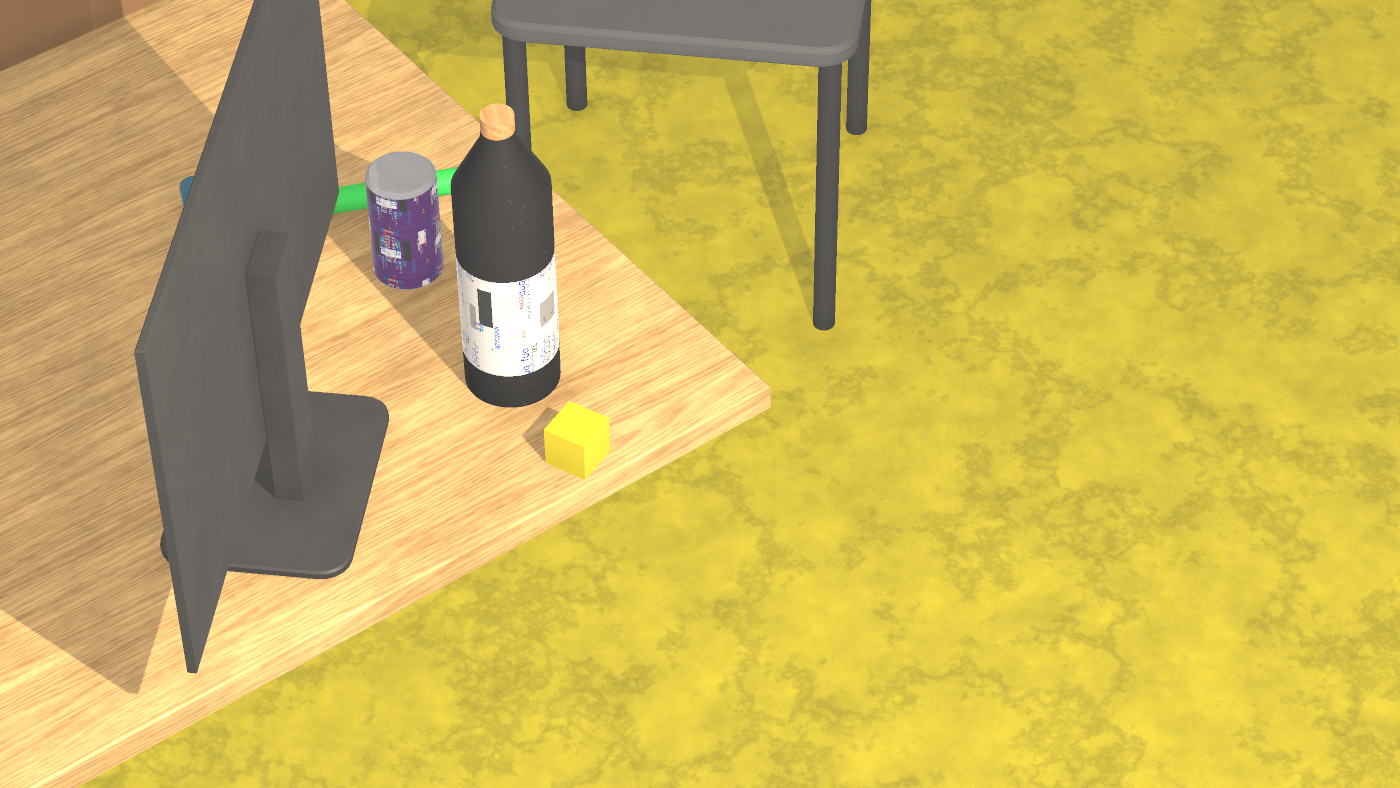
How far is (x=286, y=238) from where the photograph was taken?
2.986 m

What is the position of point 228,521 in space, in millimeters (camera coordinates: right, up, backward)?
(-393, -106, -2974)

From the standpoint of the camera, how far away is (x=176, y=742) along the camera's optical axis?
4.041 meters

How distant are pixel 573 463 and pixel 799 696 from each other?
98.6 cm

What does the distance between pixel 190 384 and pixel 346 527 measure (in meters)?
0.356

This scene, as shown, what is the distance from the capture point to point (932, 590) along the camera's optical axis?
13.768ft

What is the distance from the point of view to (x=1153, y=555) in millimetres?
4233

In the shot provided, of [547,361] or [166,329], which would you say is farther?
[547,361]

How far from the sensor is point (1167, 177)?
4.711 meters

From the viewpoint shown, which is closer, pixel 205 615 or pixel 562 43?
pixel 205 615

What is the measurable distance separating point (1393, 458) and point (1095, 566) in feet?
1.362

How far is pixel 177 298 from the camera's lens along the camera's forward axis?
2.734 m

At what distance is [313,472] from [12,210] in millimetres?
481

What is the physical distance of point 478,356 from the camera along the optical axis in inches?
126.17

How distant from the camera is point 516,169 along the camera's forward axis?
3066mm

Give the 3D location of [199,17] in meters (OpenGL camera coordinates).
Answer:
(-0.511, 0.384, -3.638)

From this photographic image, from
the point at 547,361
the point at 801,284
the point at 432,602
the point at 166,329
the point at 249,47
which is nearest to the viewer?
the point at 166,329
